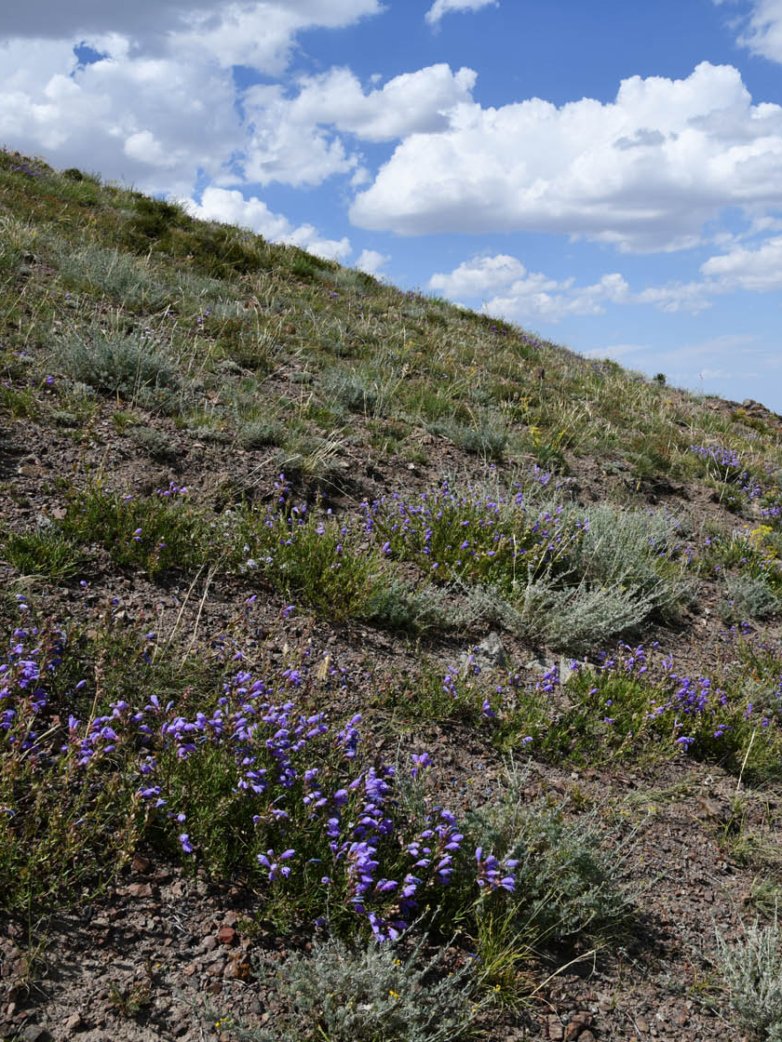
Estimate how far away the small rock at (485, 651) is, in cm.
437.1
